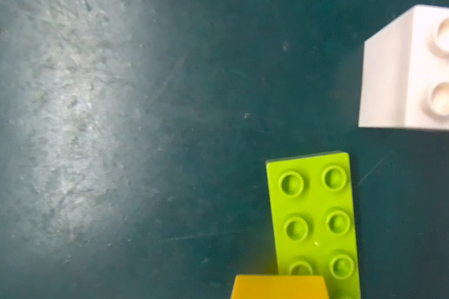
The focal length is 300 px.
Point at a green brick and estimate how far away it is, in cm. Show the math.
Location: (311, 181)
Opposite edges: (275, 242), (355, 234)
Span in pixels = √((355 − 275)² + (242 − 234)²) = 80 px
Physical span ≈ 3.2 cm
Depth = focal length × physical span / span in pixels = 300 × 3.2 / 80 = 12.0 cm
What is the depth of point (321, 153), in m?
0.129
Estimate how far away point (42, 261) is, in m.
0.119
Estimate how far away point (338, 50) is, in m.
0.125
